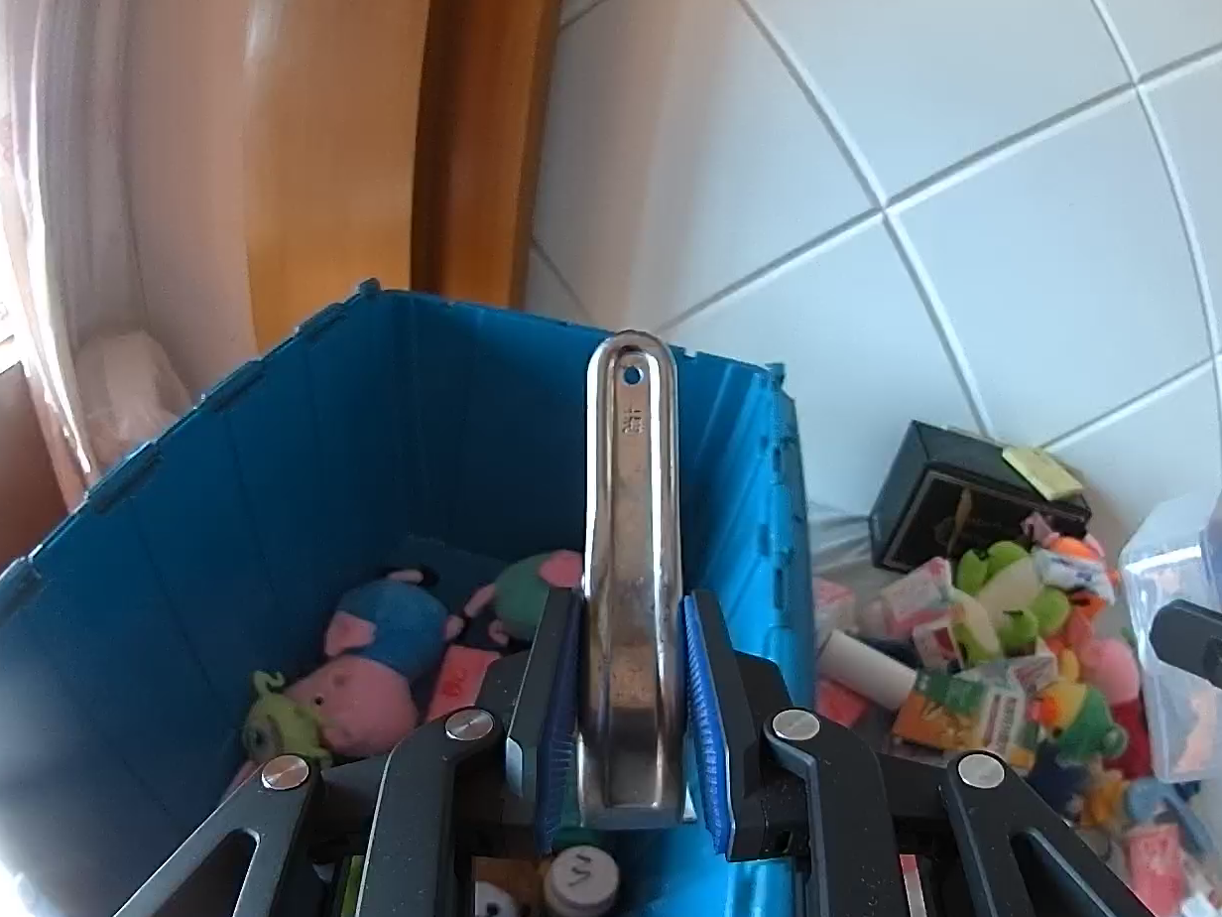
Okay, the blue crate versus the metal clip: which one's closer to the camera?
the metal clip
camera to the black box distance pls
27.7 inches
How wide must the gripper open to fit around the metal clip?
0.8 inches
